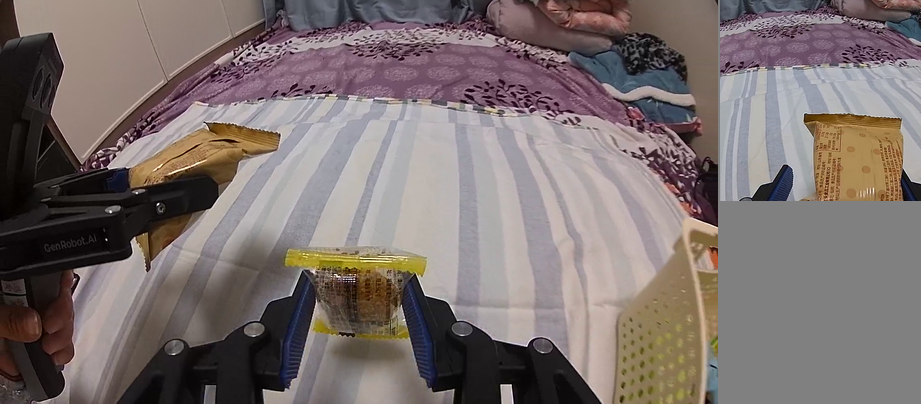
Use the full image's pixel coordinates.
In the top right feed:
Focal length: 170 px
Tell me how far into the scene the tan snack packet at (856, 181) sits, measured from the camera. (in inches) The tan snack packet at (856, 181) appears at a camera distance of 3.1 in.
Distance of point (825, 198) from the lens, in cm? In camera coordinates, point (825, 198) has a depth of 7.4 cm.
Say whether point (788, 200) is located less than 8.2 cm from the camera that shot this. No.
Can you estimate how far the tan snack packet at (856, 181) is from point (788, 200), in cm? The Euclidean distance from point (788, 200) to the tan snack packet at (856, 181) measures 14.8 cm.
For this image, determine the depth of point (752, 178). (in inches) The depth of point (752, 178) is 8.2 in.
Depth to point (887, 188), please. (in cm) The estimated depth of point (887, 188) from the camera is 7.7 cm.
